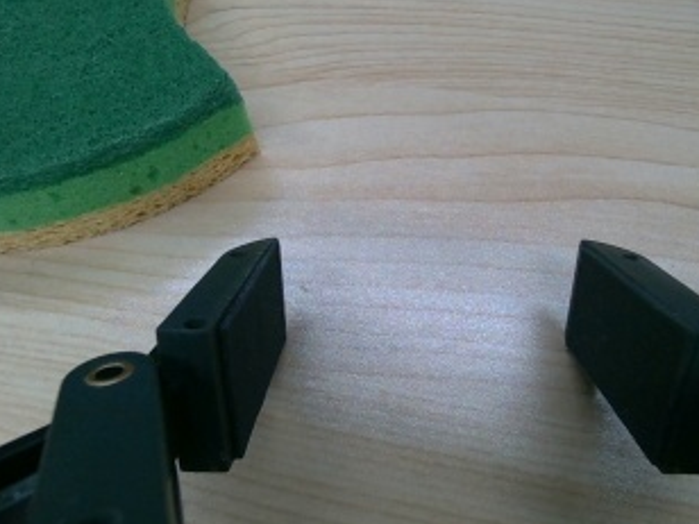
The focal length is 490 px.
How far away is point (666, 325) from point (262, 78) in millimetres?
127

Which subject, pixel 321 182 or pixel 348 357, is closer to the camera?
pixel 348 357

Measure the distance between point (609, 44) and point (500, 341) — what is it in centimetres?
11.0

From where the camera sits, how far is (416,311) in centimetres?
11.2

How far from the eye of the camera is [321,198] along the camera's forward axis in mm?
128

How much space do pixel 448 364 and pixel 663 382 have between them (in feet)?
0.151

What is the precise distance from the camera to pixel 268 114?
142mm

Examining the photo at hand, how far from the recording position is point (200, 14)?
6.48 inches

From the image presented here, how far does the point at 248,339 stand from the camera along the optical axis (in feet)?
0.253

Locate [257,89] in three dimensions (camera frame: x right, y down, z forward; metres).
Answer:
(-0.027, -0.051, 0.147)

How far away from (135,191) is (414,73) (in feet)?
0.281

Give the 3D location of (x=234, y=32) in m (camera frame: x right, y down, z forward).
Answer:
(-0.036, -0.073, 0.159)

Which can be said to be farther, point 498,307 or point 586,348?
point 498,307

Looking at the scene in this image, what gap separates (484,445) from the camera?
9.8 centimetres

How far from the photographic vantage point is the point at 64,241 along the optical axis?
0.124 meters

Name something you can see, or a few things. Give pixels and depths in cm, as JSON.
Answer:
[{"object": "sponge", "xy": [53, 98], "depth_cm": 10.9}]

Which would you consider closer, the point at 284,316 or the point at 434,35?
the point at 284,316

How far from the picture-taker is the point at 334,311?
4.45 inches
